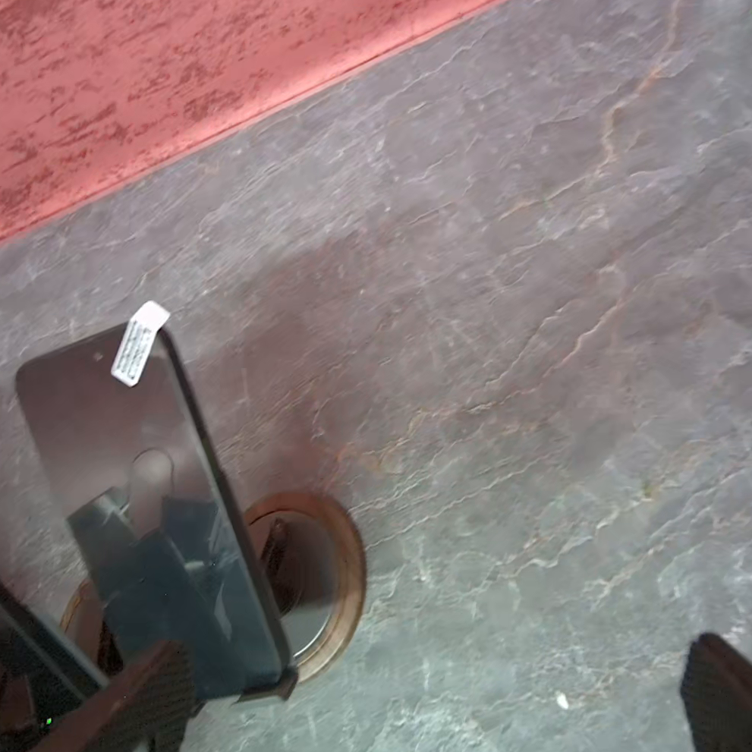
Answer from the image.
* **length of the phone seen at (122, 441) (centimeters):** 14.5
